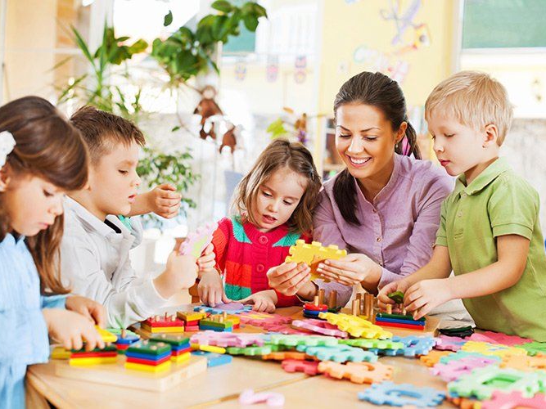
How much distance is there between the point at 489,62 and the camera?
4.74 meters

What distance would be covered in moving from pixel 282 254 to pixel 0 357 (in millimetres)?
1131

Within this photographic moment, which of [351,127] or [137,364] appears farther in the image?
[351,127]

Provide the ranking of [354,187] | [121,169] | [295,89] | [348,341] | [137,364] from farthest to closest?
1. [295,89]
2. [354,187]
3. [121,169]
4. [348,341]
5. [137,364]

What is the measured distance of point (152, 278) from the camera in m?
1.53

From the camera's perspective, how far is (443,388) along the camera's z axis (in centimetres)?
122

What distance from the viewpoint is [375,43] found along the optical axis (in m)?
4.97

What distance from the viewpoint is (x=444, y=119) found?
1.77m

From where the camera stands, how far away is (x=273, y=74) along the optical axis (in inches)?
217

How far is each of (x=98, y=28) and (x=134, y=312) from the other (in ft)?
15.9

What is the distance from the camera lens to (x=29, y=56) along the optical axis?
6123 mm

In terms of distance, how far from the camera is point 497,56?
15.4 feet

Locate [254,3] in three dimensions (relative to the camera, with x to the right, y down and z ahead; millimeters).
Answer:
(-134, -1494, 5156)

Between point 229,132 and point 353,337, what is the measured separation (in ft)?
13.1

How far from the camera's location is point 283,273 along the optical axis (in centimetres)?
177

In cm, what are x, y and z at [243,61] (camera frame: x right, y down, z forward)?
(-24, -115, 560)

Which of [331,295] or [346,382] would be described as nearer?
[346,382]

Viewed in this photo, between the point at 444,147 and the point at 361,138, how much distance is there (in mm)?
326

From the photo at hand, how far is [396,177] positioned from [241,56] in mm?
3666

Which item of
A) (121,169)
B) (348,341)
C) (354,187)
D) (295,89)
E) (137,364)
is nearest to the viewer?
(137,364)

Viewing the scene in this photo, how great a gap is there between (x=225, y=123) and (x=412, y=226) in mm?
3487

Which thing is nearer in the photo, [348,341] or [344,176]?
[348,341]

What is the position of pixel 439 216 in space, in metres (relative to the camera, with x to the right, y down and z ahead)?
(0.49, 0.04, 2.06)
